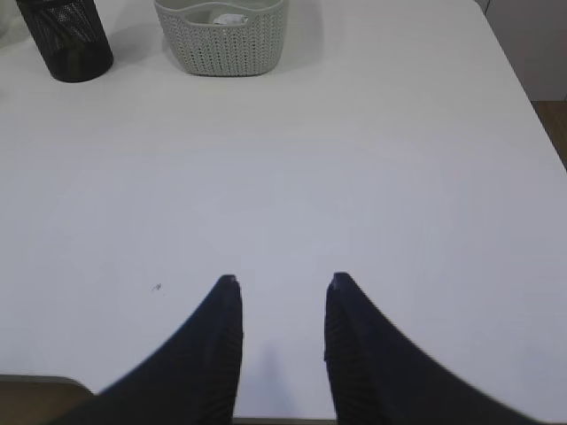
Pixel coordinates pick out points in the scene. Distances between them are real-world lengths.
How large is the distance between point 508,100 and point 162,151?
0.395m

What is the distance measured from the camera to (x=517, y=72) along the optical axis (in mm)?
1498

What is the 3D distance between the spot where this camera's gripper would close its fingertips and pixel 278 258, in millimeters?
259

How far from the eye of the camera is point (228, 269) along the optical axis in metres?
0.373

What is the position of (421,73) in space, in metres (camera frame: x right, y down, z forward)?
(0.168, -0.151, 0.542)

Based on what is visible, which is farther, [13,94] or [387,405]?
[13,94]

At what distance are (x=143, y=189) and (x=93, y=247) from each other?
74 millimetres

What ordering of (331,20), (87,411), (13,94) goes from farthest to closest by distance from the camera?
(331,20)
(13,94)
(87,411)

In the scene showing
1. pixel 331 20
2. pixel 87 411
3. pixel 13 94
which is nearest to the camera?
pixel 87 411

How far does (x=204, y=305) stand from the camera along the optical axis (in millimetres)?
97

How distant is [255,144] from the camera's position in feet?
1.534

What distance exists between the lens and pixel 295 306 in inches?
13.81

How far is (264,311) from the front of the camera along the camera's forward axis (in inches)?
13.74

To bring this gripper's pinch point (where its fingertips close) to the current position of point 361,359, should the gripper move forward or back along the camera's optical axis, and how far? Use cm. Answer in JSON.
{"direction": "back", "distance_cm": 4.2}

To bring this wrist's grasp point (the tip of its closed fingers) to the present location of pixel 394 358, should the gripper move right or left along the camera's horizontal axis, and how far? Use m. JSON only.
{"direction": "right", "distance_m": 0.020}

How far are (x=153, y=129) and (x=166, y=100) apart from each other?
5.1 cm

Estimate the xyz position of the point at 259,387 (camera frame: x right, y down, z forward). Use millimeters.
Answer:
(-19, 138, 313)

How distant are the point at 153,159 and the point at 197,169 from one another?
0.049 m

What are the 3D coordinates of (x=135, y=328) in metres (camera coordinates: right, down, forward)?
(-0.117, 0.104, 0.342)

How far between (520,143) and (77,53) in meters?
0.507

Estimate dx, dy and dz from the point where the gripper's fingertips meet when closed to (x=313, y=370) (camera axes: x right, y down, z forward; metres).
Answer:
(0.022, 0.103, 0.199)

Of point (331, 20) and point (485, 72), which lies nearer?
point (485, 72)

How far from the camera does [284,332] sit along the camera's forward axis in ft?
1.109

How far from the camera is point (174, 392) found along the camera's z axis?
0.220 feet

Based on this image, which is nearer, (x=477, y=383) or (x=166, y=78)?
(x=477, y=383)

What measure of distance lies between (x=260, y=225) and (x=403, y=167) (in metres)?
0.159

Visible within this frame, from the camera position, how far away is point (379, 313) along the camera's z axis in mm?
92
